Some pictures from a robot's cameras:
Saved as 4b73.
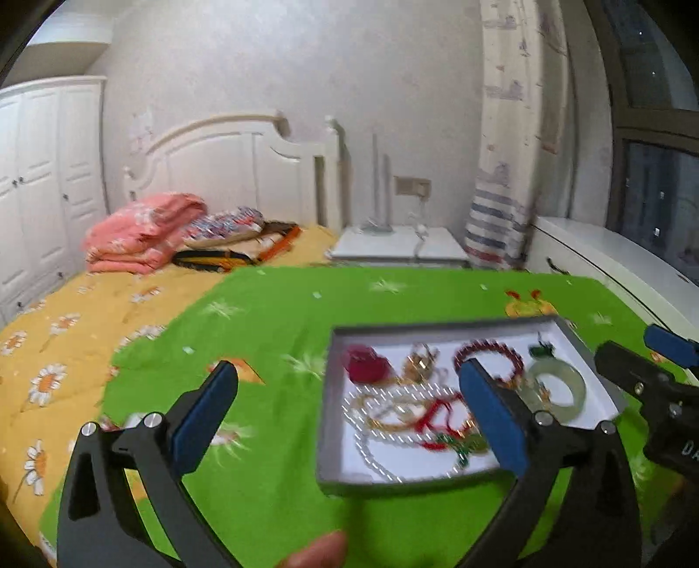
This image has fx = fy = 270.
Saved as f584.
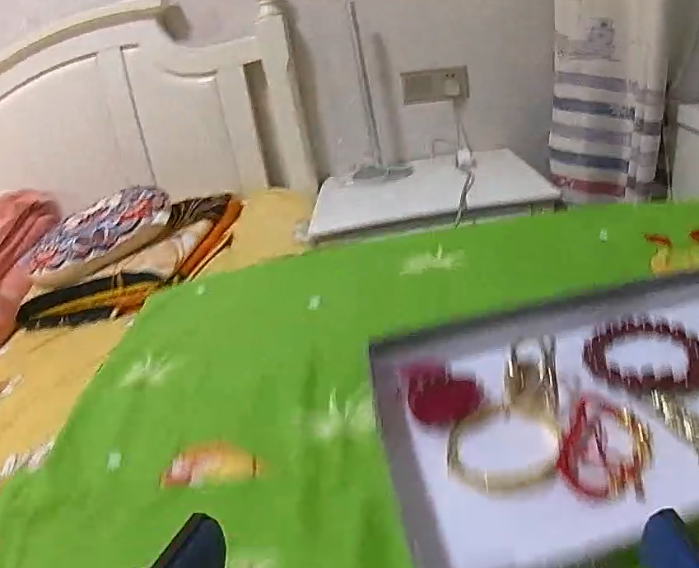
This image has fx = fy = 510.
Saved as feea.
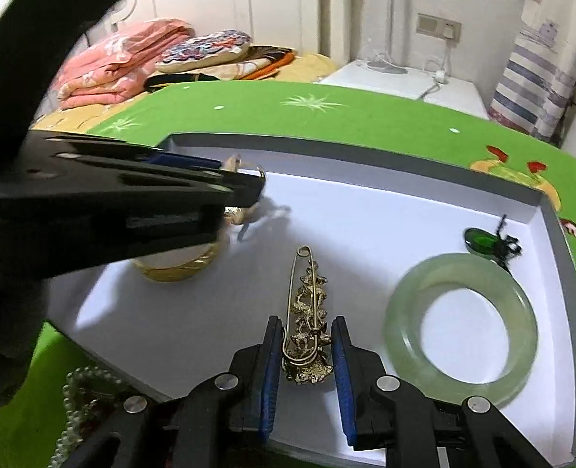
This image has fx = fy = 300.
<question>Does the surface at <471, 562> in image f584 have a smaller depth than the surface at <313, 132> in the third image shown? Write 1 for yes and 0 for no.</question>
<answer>1</answer>
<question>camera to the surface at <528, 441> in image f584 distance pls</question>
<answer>24.5cm</answer>
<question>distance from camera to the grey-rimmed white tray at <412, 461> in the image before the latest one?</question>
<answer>25.2cm</answer>
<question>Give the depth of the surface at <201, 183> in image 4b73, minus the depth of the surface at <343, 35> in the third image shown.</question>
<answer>31.0cm</answer>
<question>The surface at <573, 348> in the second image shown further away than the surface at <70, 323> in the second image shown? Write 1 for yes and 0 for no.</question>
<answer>0</answer>
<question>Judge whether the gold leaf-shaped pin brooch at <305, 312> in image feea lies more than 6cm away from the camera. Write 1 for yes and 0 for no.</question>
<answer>1</answer>
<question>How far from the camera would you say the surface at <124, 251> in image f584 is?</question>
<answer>100.1cm</answer>
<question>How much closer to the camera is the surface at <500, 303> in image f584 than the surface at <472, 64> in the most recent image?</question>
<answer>49.4cm</answer>
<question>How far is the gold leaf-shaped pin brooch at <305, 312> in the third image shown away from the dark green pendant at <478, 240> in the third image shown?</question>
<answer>11.3cm</answer>
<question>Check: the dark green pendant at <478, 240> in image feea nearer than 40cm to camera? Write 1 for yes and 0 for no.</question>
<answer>1</answer>
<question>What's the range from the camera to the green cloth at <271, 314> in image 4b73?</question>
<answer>36.7cm</answer>
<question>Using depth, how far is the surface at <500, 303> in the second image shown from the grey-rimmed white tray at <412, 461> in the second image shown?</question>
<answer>16.5cm</answer>
